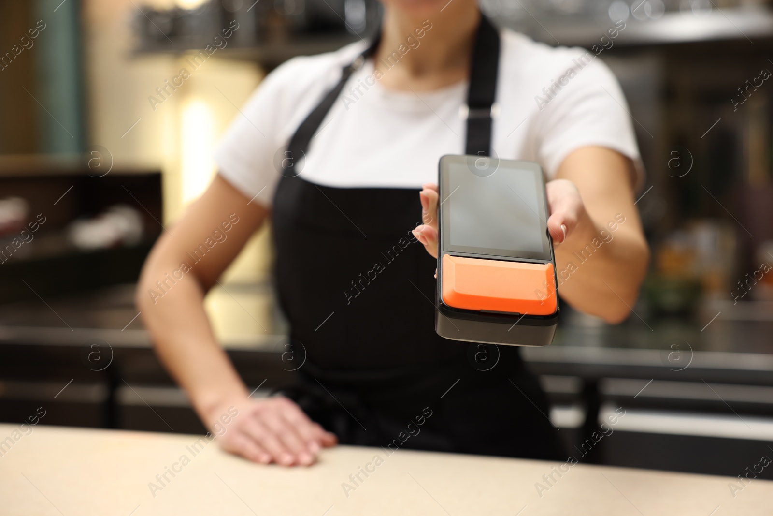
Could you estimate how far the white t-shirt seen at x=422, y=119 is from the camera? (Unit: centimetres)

112.7

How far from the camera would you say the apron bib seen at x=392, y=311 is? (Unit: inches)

42.9

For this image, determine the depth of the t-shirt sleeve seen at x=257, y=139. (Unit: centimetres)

118.1

